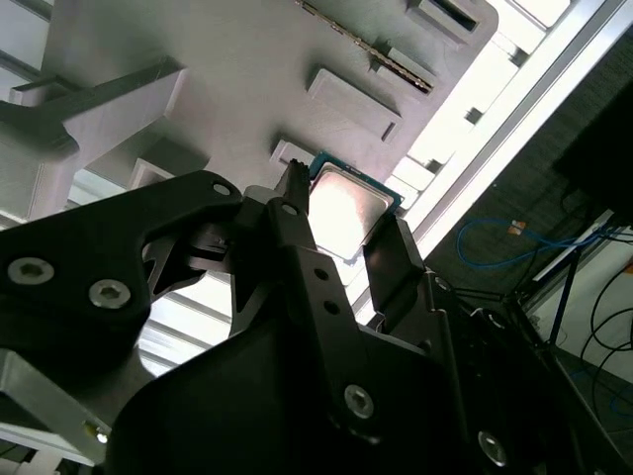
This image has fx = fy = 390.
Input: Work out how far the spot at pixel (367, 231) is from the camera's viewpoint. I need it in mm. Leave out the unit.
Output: 157
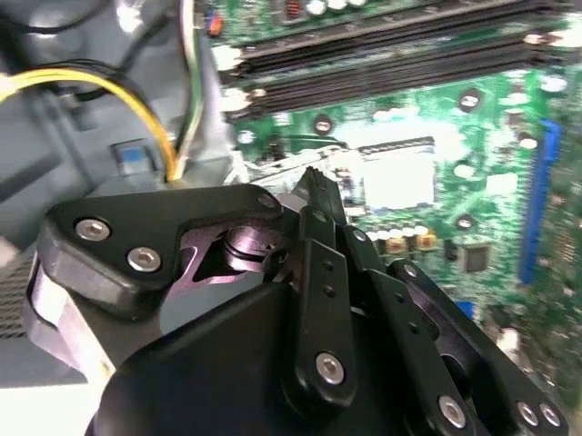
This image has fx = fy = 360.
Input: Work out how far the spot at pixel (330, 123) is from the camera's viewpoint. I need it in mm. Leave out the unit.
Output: 194
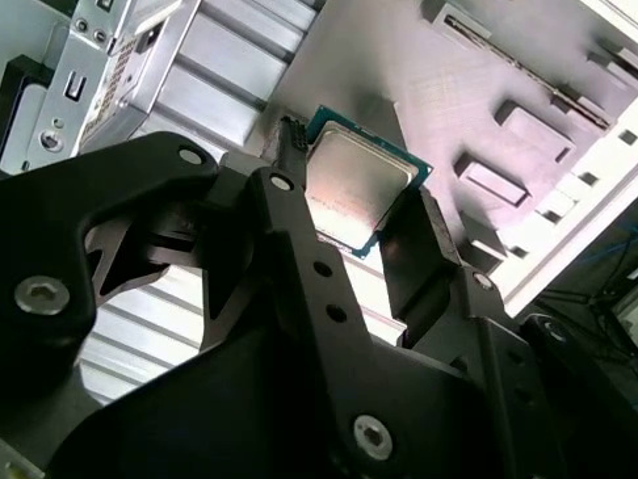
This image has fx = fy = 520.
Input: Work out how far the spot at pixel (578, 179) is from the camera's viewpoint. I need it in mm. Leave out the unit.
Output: 400
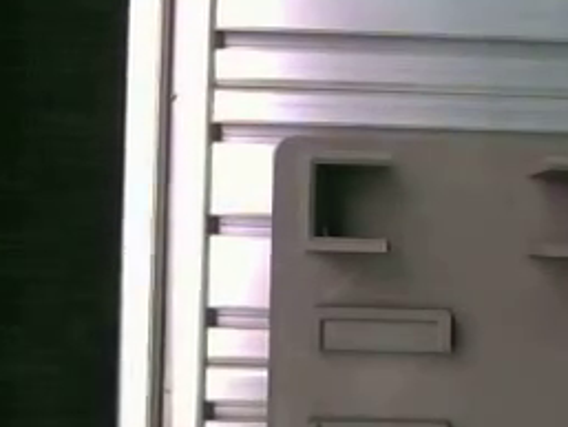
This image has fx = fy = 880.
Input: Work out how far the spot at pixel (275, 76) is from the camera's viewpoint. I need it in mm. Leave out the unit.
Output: 384
